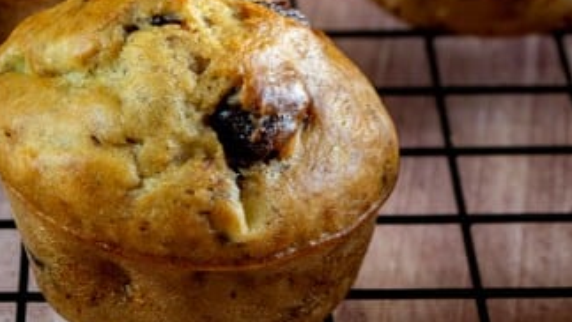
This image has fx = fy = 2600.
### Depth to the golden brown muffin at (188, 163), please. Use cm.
Approximately 50.2 centimeters.

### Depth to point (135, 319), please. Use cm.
Approximately 51.2 centimeters.

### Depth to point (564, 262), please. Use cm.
Approximately 54.5 centimeters.

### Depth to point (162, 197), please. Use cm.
Approximately 49.9 centimeters.

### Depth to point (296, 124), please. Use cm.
Approximately 50.7 centimeters.

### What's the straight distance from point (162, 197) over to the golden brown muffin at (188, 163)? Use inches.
That's roughly 0.3 inches.

